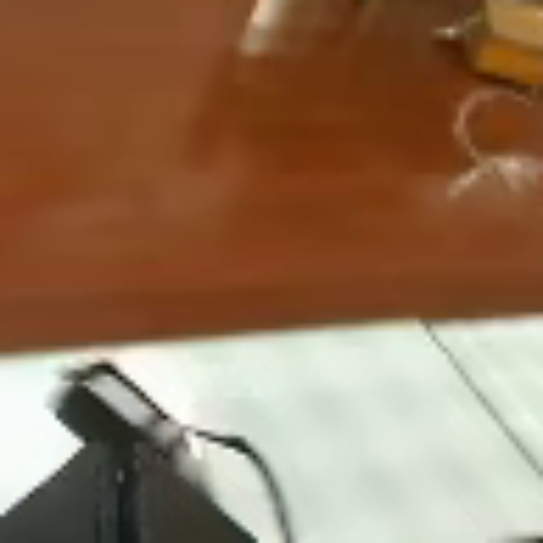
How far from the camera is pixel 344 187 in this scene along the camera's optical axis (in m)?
2.759

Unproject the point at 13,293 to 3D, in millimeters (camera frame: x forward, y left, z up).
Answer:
(2053, 397, -34)

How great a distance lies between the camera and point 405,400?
1067 millimetres

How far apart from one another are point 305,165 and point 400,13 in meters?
0.970

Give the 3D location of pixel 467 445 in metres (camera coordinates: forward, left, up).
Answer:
(1.058, -0.150, -0.134)

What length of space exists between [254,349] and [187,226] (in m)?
1.392

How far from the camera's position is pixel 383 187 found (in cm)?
282.7

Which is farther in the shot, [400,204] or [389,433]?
[400,204]

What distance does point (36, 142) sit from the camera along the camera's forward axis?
7.872 ft

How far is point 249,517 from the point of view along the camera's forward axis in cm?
88.9

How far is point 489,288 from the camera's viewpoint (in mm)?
2692

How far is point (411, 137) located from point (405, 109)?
0.115m

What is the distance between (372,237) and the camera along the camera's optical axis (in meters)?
2.650

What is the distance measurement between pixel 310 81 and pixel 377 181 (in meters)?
0.354

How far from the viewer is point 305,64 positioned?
3117 millimetres

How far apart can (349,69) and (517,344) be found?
2060 millimetres

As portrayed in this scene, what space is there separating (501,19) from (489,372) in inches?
98.31

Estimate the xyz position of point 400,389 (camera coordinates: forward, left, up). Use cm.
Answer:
(107.7, -10.1, -9.3)

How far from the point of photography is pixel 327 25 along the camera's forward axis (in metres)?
3.340

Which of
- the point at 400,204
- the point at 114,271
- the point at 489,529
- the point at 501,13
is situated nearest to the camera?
the point at 489,529

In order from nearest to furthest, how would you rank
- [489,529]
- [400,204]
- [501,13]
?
[489,529], [400,204], [501,13]

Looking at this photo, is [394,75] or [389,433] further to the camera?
[394,75]
